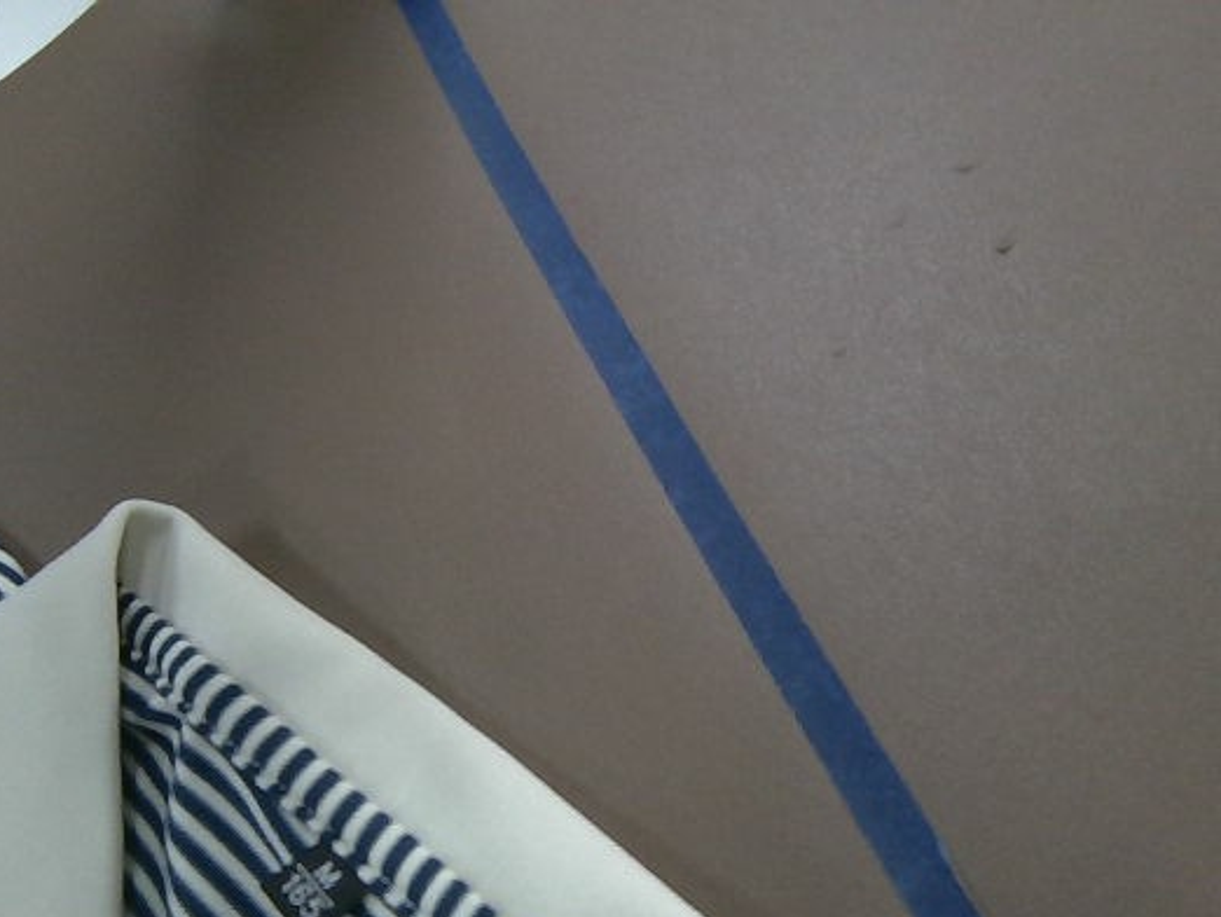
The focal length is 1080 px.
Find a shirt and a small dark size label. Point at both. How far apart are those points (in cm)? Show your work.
Shirt: at (181, 864), depth ~ 19.5 cm
Small dark size label: at (316, 887), depth ~ 18.8 cm
Gap across the image ~ 2.6 cm
Depth gap = 19.5 - 18.8 = 0.7 cm
Total distance = sqrt(gap across the image**2 + depth gap**2) = sqrt(2.6**2 + 0.7**2) = 2.7 cm
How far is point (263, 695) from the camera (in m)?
0.205
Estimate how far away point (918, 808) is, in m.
0.175
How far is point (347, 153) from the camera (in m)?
0.267
